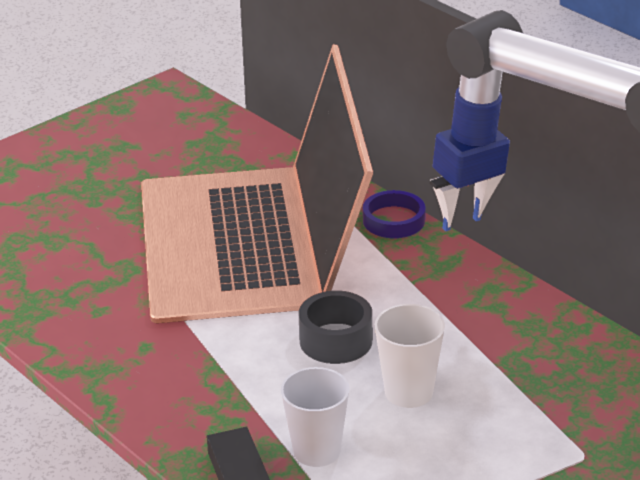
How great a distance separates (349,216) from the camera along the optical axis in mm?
2283

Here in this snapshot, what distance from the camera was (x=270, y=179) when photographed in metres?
2.607

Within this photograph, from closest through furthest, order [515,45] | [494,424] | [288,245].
[515,45], [494,424], [288,245]

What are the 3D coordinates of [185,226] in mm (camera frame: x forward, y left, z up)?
(2507, 197, 20)

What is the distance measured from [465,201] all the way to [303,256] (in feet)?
1.306

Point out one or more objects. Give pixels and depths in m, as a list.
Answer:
- laptop (260,221): 2.512 m
- cup (315,414): 2.027 m

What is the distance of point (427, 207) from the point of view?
2.814 metres

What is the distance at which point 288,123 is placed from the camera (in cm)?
302.8

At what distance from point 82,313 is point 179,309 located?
0.138 m

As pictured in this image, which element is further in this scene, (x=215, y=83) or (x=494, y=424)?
(x=215, y=83)

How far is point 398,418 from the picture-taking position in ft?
7.093

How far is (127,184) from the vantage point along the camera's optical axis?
263.1cm

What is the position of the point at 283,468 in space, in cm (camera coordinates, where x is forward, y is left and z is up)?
(209.3, 4.5, -28.0)

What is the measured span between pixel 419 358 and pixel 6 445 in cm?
121.4

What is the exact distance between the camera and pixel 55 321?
92.43 inches

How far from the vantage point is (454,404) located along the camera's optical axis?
218.2 centimetres

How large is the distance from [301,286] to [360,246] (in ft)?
0.462

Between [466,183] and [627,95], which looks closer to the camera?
[627,95]
